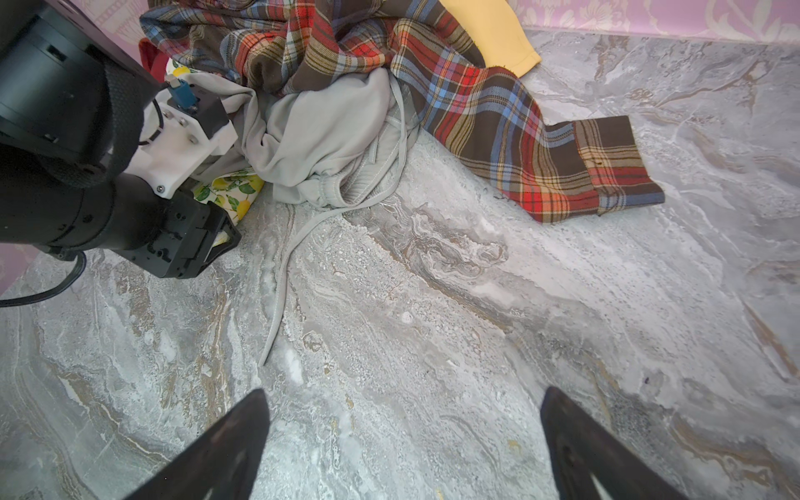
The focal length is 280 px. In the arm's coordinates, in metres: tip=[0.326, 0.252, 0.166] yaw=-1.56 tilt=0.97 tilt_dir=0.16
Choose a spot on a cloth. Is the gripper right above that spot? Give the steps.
Cloth: pixel (487, 18)
Going straight down, the gripper lands at: (439, 402)
Gap right in the image ≈ 0.088 m
Gap up in the image ≈ 0.368 m
Image right, in the arm's axes = (cos(yaw), sin(yaw)) = (cos(-1.56), sin(-1.56)) = (0.011, -1.000)
Image up, in the arm's axes = (-sin(yaw), cos(yaw)) = (1.000, 0.011)
Move = gap right × image right + gap up × image up = 0.088 × (0.011, -1.000) + 0.368 × (1.000, 0.011) = (0.369, -0.084) m
New position = tip + move = (0.326, 0.252) + (0.369, -0.084) = (0.695, 0.168) m
Length of the move = √(0.369² + (-0.084)²) = 0.378 m
Lined up (within 0.02 m)? 0.378 ≥ 0.02, so no
